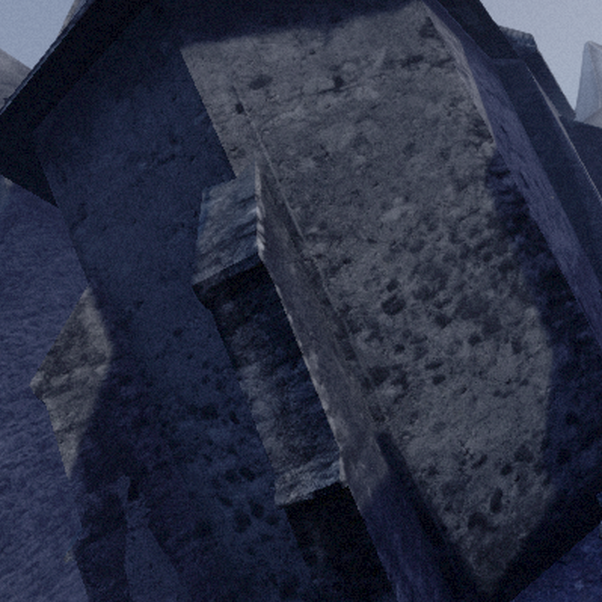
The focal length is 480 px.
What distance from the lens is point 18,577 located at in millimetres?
8987

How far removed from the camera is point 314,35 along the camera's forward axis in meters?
5.52

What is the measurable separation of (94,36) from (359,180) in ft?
11.1

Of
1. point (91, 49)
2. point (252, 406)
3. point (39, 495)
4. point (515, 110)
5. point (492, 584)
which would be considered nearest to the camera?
point (252, 406)

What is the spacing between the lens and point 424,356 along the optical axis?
17.2 ft

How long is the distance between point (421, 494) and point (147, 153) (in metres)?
4.83

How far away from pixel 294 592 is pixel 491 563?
220 cm

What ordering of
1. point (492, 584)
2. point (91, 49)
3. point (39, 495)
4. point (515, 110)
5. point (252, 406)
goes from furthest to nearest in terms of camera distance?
1. point (515, 110)
2. point (39, 495)
3. point (91, 49)
4. point (492, 584)
5. point (252, 406)

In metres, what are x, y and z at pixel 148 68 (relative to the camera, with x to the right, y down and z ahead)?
(-1.73, -2.70, 5.50)

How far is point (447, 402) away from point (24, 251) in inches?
372

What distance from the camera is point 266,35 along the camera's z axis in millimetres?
5403

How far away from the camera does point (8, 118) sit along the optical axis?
6240 millimetres

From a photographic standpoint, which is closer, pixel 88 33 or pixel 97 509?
pixel 88 33

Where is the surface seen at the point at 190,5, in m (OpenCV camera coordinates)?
(-1.24, -3.38, 5.28)

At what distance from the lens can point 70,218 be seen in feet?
22.5

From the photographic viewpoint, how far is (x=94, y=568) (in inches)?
239

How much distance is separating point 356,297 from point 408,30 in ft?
11.9

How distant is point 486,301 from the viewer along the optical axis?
5.46 m

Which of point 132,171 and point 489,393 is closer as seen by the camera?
point 489,393

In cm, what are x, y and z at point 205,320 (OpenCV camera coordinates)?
(-105, 18, 580)

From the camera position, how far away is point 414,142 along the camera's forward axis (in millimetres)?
5575

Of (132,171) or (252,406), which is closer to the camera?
(252,406)

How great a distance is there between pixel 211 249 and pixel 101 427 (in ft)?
10.1
